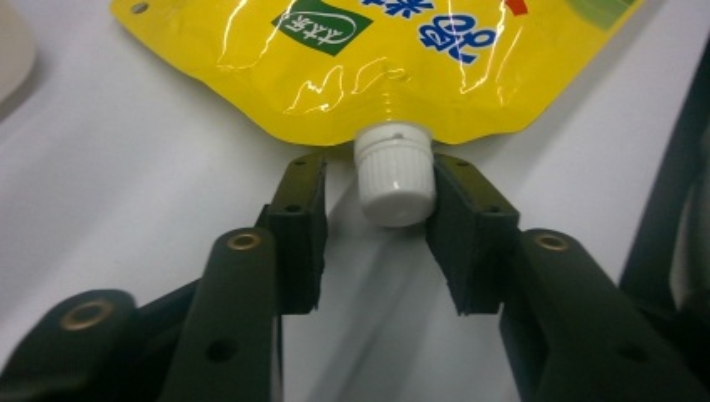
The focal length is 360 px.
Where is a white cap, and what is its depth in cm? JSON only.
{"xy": [392, 144], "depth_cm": 8.7}
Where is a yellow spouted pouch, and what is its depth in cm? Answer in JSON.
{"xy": [397, 72], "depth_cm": 10.2}
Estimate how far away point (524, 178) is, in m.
0.115
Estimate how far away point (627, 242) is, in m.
0.107
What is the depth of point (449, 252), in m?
0.080
